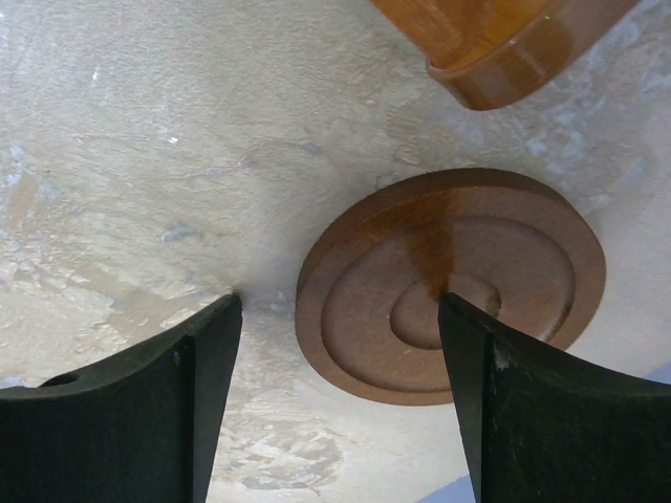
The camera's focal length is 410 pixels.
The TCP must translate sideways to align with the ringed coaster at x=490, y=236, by 0.047 m to the right.
